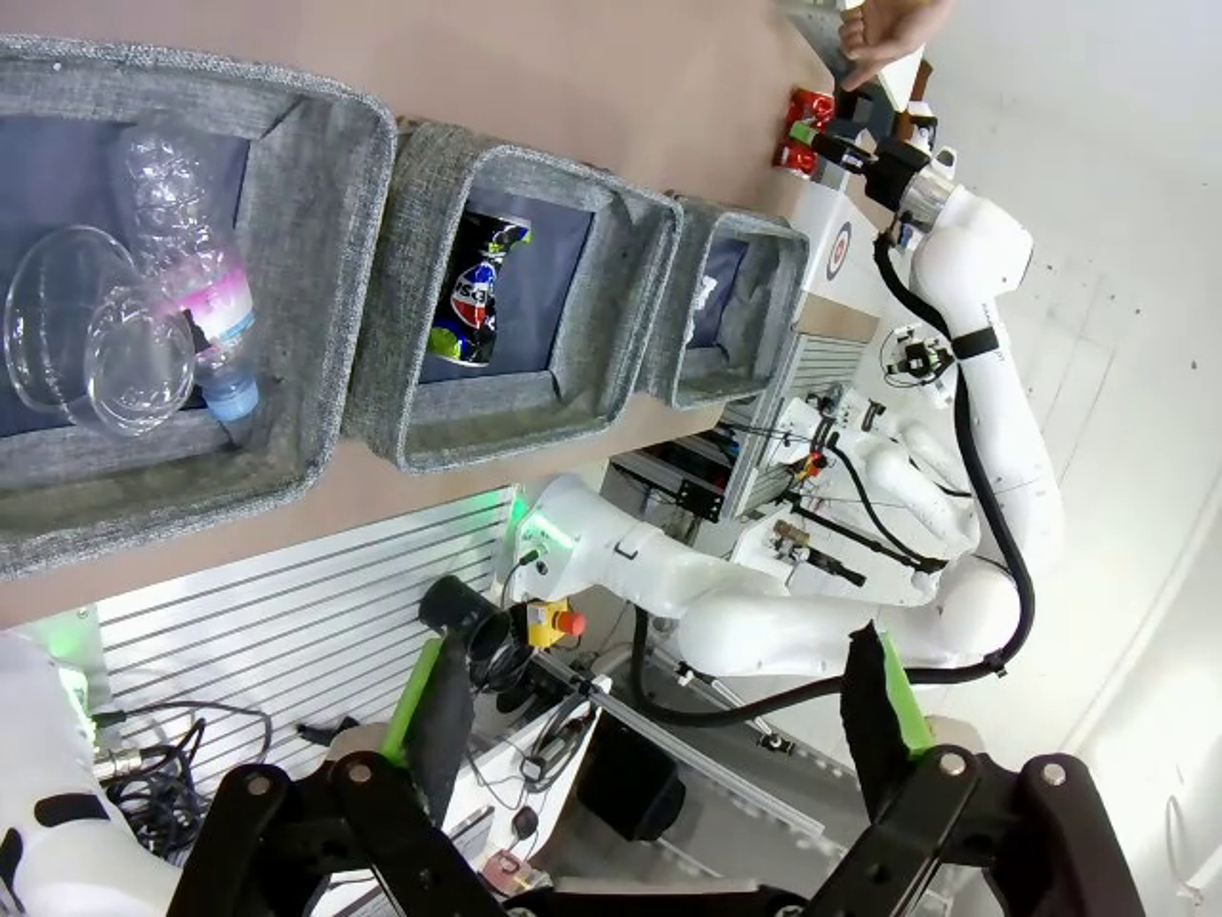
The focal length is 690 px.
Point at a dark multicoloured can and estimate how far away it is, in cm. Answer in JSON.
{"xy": [464, 319], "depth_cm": 47.2}
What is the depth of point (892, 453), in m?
1.94
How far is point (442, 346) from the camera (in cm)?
48.0
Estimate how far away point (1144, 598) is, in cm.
269.4
